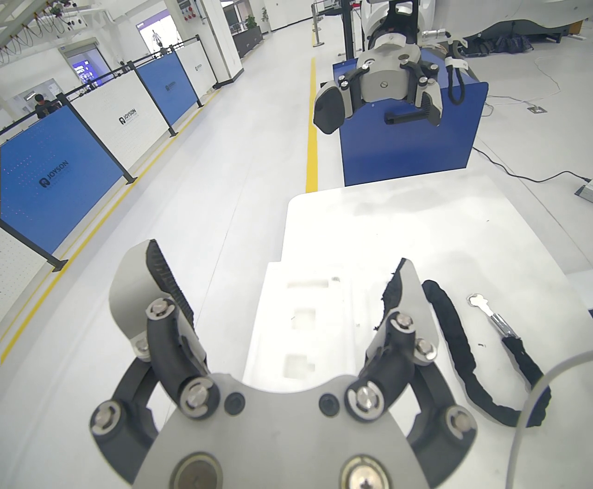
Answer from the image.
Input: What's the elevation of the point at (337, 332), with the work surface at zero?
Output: ~32 mm
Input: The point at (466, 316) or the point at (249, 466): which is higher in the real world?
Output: The point at (249, 466)
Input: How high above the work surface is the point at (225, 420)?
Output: ~395 mm
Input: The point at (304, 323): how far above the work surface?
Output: ~27 mm
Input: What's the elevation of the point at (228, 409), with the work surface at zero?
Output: ~394 mm
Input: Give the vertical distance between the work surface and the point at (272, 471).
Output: ~394 mm
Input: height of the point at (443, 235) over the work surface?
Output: ~0 mm
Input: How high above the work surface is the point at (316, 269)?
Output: ~32 mm
